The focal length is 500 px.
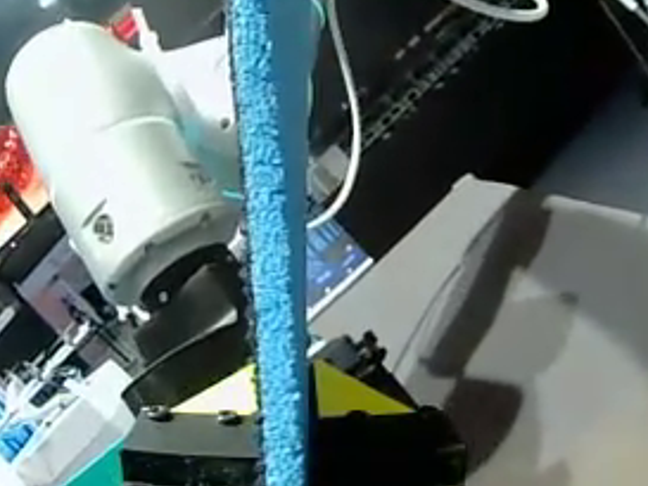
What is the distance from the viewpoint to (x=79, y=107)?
263 millimetres

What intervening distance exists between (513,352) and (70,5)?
20.126ft

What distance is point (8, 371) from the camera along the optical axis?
16.871 ft

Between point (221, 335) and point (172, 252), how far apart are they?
6.6 centimetres

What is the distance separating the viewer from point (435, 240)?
32.76 inches

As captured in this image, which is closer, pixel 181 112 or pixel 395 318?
pixel 181 112

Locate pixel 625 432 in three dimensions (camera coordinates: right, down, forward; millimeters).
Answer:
(211, 141, 292)

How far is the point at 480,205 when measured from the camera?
800 millimetres

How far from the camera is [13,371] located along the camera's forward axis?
196.36 inches

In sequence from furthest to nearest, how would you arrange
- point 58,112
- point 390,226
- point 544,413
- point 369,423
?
point 390,226, point 544,413, point 58,112, point 369,423

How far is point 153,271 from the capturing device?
0.857ft

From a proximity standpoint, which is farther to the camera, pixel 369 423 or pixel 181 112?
pixel 181 112

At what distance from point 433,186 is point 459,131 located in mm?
293

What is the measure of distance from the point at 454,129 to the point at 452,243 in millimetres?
1666

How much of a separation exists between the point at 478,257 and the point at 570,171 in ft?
5.845

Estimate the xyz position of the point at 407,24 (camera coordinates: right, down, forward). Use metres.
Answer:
(0.410, -1.051, 2.255)

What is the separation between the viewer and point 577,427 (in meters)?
0.333

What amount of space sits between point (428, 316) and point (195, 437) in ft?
1.976

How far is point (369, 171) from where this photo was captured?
7.553ft

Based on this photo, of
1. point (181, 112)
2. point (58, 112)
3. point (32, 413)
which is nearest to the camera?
point (58, 112)

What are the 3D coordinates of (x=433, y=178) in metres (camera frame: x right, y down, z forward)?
(0.516, -0.297, 2.325)

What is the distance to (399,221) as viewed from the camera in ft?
7.663

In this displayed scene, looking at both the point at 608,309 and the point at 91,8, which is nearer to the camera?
the point at 608,309
